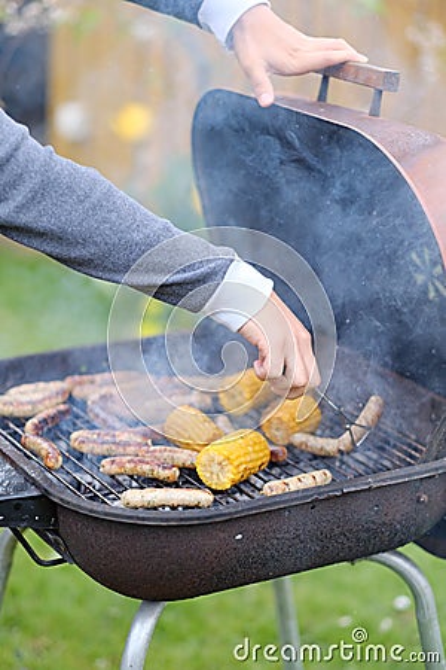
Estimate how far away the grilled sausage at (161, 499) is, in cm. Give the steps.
Opposite edges: (120, 498), (213, 498)
Physical span ≈ 11.2 cm
Span in pixels = 213 − 120 = 93 px
Focal length ≈ 1630 px
Distance from the camera = focal length × physical span / span in pixels = 1630 × 11.2 / 93 = 196.3 cm
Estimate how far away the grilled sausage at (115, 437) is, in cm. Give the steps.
Opposite edges: (70, 435), (150, 438)
Physical span ≈ 10.5 cm
Span in pixels = √((150 − 70)² + (438 − 435)²) = 80 px
Distance from the camera = focal length × physical span / span in pixels = 1630 × 10.5 / 80 = 213.9 cm
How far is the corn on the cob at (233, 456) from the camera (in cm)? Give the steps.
Opposite edges: (198, 477), (266, 439)
Physical span ≈ 9.7 cm
Span in pixels = √((266 − 198)² + (477 − 439)²) = 78 px
Distance from the camera = focal length × physical span / span in pixels = 1630 × 9.7 / 78 = 202.7 cm
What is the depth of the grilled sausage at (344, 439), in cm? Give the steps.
Opposite edges: (292, 446), (383, 401)
Physical span ≈ 13.5 cm
Span in pixels = √((383 − 292)² + (446 − 401)²) = 102 px
Distance from the camera = focal length × physical span / span in pixels = 1630 × 13.5 / 102 = 215.7 cm
